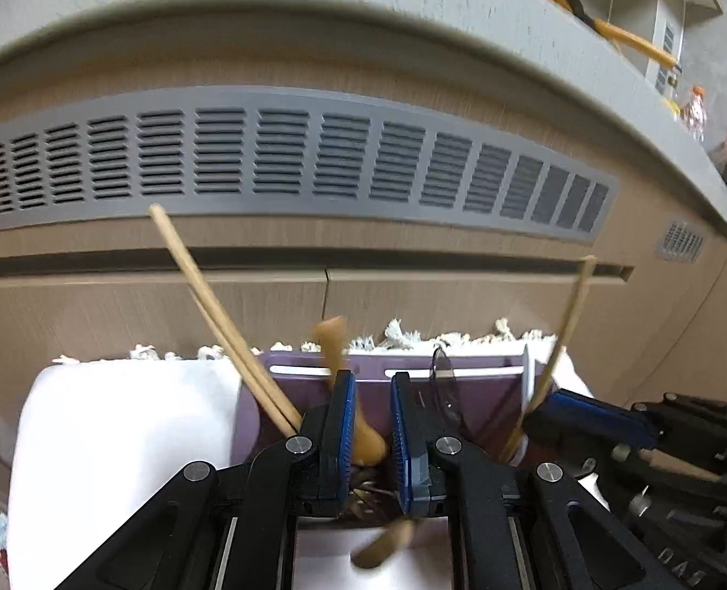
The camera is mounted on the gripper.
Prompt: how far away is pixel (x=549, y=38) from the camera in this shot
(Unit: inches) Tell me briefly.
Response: The range from the camera to pixel (x=549, y=38) is 5.6 in.

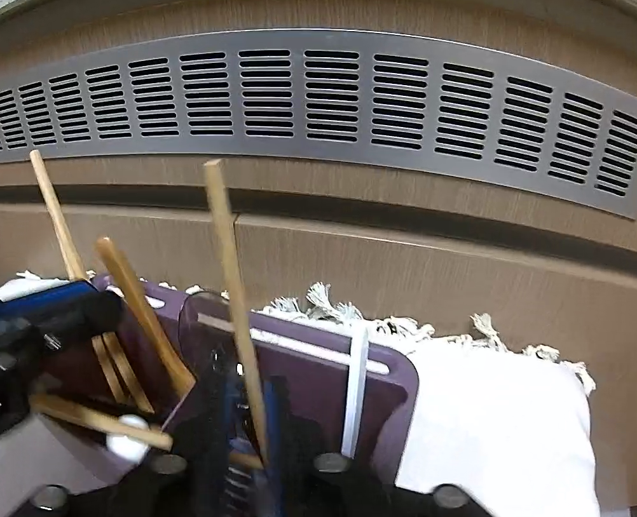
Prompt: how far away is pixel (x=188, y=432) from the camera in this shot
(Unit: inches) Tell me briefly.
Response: The range from the camera to pixel (x=188, y=432) is 3.3 in.

